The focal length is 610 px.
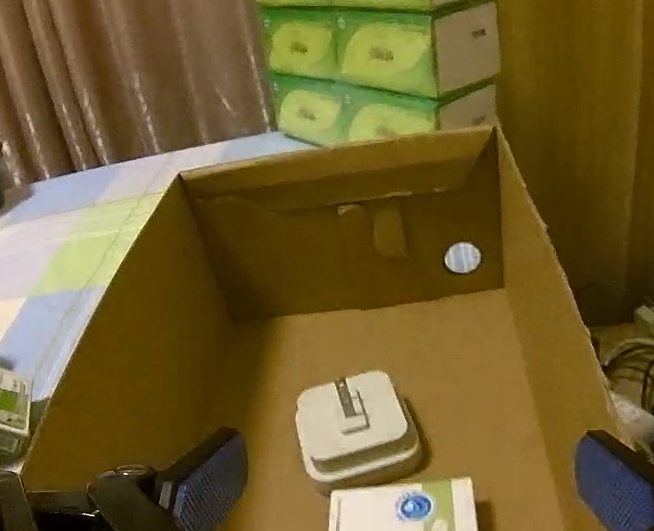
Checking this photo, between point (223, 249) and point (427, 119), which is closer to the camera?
point (223, 249)

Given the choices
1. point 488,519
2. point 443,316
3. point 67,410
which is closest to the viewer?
point 67,410

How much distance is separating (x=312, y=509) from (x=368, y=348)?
0.416 feet

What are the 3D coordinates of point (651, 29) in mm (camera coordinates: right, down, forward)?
(398, -306, 663)

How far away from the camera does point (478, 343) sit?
394 mm

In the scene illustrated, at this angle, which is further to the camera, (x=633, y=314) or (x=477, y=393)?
(x=633, y=314)

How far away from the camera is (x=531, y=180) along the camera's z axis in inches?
30.76

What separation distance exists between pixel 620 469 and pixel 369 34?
1.675 feet

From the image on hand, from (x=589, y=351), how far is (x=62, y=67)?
1.614m

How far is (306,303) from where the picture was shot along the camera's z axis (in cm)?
44.7

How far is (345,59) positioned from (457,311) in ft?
0.976

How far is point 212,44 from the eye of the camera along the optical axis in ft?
4.980

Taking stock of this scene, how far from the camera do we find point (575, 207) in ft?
2.638

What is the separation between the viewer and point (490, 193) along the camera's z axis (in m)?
0.388

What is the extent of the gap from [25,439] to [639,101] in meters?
0.780

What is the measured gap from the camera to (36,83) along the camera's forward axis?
4.902ft

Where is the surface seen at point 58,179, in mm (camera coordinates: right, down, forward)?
(-375, -120, 799)

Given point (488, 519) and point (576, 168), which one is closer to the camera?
point (488, 519)

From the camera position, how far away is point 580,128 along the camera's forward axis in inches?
29.14

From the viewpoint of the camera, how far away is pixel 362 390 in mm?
336

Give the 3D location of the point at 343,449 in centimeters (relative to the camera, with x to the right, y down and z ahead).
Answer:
(0.8, 9.5, 31.0)

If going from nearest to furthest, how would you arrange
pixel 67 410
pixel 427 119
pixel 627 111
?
pixel 67 410
pixel 427 119
pixel 627 111

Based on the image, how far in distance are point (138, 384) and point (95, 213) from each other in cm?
43.6
